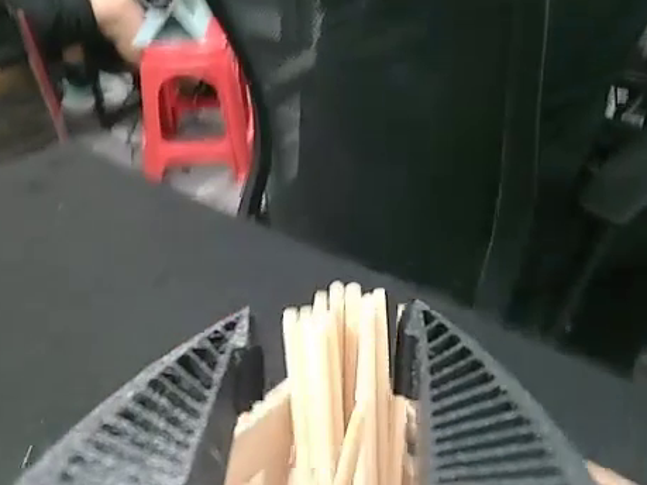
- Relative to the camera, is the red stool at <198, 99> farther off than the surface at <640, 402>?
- Yes
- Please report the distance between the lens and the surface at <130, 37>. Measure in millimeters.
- 1896 millimeters
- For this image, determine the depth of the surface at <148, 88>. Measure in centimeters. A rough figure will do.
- 169 centimeters
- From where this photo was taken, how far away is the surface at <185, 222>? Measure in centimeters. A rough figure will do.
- 56 centimeters
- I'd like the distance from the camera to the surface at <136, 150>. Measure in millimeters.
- 1984 millimeters
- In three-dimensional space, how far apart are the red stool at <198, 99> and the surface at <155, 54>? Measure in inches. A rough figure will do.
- 12 inches
